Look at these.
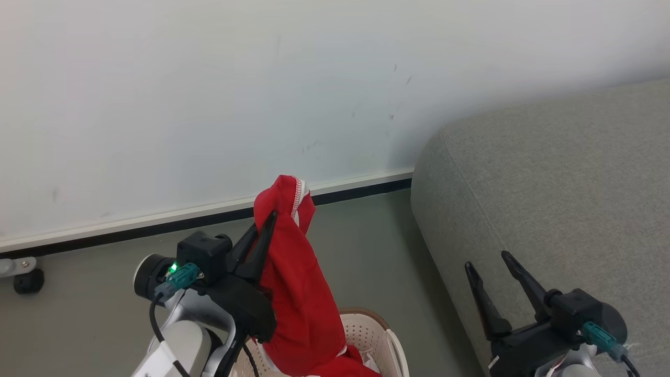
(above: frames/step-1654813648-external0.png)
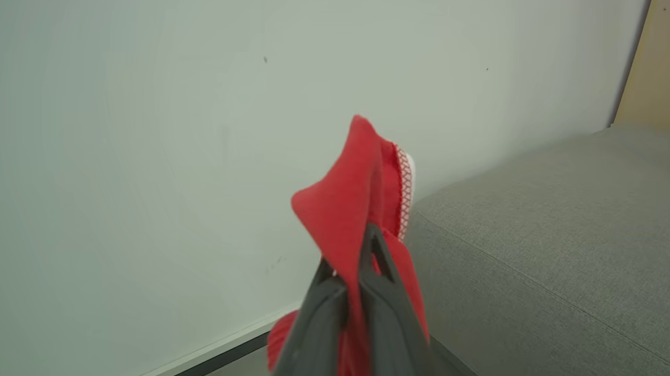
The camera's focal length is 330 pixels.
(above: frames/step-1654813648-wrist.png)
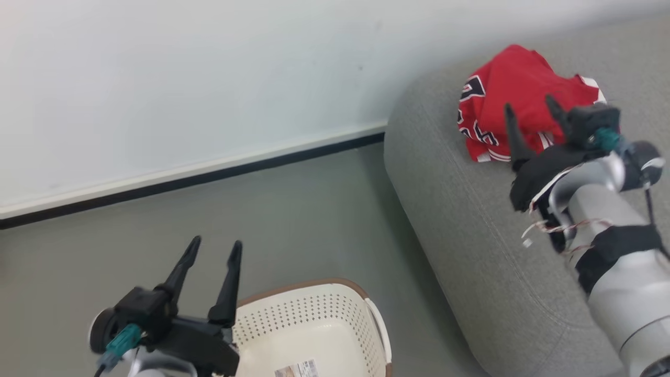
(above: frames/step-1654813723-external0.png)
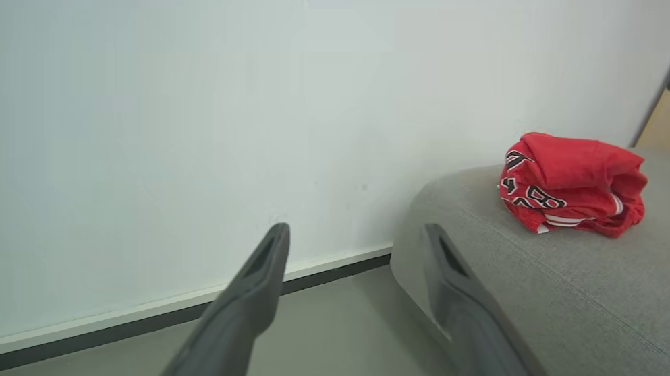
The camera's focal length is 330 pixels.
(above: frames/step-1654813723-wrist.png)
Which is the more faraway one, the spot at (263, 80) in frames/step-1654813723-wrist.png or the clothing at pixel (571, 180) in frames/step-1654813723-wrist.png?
I'd go with the spot at (263, 80) in frames/step-1654813723-wrist.png.
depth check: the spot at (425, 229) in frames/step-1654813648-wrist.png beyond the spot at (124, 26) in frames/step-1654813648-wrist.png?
yes
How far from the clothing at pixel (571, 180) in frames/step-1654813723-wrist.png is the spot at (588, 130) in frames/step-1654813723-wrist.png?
That's roughly 834 mm.
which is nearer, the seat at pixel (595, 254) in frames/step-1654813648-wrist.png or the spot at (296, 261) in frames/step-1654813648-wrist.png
I'd say the seat at pixel (595, 254) in frames/step-1654813648-wrist.png.
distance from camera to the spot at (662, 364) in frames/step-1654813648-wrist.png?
The spot at (662, 364) in frames/step-1654813648-wrist.png sits about 315 mm away.
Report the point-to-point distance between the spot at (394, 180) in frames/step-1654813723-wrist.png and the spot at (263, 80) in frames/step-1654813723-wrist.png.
Just about 361 mm.
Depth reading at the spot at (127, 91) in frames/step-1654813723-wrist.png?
459 mm.
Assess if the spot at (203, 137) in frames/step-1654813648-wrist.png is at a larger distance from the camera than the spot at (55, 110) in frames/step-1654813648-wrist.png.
yes
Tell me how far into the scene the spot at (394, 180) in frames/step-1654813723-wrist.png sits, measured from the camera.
It's about 746 mm away.
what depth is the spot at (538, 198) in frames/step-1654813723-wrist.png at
439 mm, roughly.
